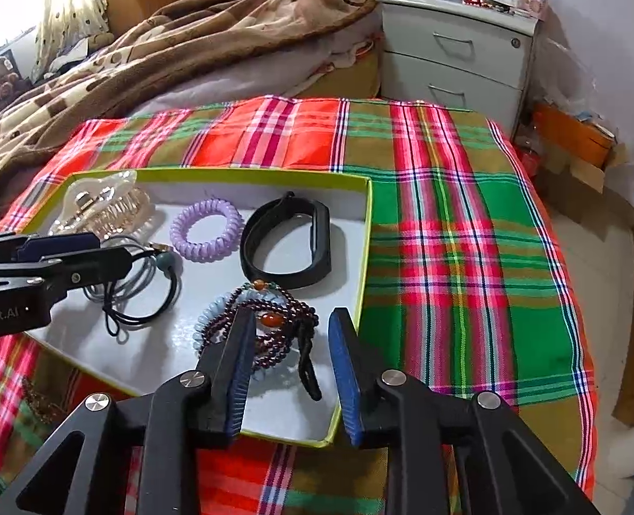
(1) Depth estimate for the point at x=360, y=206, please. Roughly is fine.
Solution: about 20 cm
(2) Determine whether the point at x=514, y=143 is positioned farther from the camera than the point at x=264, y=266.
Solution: yep
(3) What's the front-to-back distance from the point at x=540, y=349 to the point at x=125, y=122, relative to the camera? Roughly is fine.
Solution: about 21 cm
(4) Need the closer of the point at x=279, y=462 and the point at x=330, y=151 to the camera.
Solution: the point at x=279, y=462
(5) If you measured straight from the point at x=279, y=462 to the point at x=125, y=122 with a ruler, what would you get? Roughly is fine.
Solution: about 43 cm
